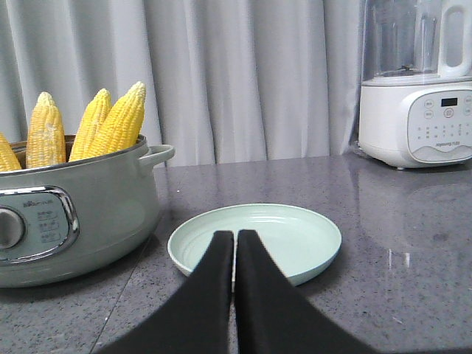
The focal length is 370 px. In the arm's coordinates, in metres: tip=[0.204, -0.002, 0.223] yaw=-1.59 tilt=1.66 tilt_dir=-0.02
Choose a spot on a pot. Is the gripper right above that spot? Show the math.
Pot: at (74, 213)
Where the gripper would land: below the image
Error right in the image ≈ -0.166 m
Error up in the image ≈ 0.240 m
Image right, in the arm's axes = (cos(yaw), sin(yaw)) = (cos(-1.59), sin(-1.59)) = (-0.019, -1.000)
Image up, in the arm's axes = (-sin(yaw), cos(yaw)) = (1.000, -0.019)
Move = error right * image right + error up * image up = -0.166 * (-0.019, -1.000) + 0.240 * (1.000, -0.019) = (0.243, 0.161) m
Goal = tip + move = (0.204, -0.002) + (0.243, 0.161) = (0.447, 0.159) m
Length of the move = sqrt(0.243^2 + 0.161^2) = 0.291 m
Lined up (within 0.02 m)? 0.291 >= 0.02, so no
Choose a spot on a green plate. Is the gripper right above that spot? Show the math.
Green plate: at (295, 237)
Where the gripper would land: below the image
Error right in the image ≈ 0.071 m
Error up in the image ≈ 0.305 m
Image right, in the arm's axes = (cos(yaw), sin(yaw)) = (cos(-1.59), sin(-1.59)) = (-0.019, -1.000)
Image up, in the arm's axes = (-sin(yaw), cos(yaw)) = (1.000, -0.019)
Move = error right * image right + error up * image up = 0.071 * (-0.019, -1.000) + 0.305 * (1.000, -0.019) = (0.304, -0.077) m
Goal = tip + move = (0.204, -0.002) + (0.304, -0.077) = (0.508, -0.079) m
Length of the move = sqrt(0.304^2 + (-0.077)^2) = 0.314 m
Lined up (within 0.02 m)? 0.314 >= 0.02, so no
